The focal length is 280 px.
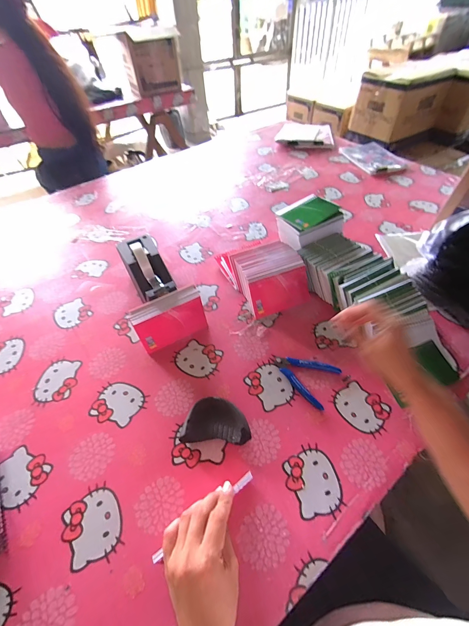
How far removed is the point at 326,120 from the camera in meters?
2.037

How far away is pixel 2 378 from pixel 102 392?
20.0cm

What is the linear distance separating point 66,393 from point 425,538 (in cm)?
124.0

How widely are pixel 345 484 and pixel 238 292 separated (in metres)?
0.401

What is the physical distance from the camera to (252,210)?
2.742 ft

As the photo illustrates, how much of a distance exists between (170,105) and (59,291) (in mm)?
1663

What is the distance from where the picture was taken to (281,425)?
445 mm

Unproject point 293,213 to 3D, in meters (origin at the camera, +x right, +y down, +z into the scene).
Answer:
(0.136, -0.226, 0.631)

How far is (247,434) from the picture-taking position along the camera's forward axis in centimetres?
42.0

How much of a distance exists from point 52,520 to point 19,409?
0.197 metres

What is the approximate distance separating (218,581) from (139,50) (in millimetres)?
2197

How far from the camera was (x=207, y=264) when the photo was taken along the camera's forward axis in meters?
0.692

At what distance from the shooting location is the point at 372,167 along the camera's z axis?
98.1cm

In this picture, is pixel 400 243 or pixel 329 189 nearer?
pixel 400 243

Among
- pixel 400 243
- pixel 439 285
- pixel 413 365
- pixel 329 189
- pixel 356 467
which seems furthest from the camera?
pixel 329 189

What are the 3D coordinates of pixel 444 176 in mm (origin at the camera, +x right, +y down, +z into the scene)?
(694, -452, 913)

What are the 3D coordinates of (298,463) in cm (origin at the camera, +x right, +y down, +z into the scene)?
(9.5, 22.2, 41.0)

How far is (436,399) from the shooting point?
34.3 centimetres

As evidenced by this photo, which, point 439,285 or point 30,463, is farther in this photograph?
point 439,285

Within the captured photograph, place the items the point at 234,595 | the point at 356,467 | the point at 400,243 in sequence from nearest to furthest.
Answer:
the point at 234,595, the point at 356,467, the point at 400,243

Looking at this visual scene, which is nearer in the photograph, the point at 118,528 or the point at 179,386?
the point at 118,528

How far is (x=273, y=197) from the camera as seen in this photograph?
0.888 meters

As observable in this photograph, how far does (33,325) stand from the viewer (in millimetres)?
588
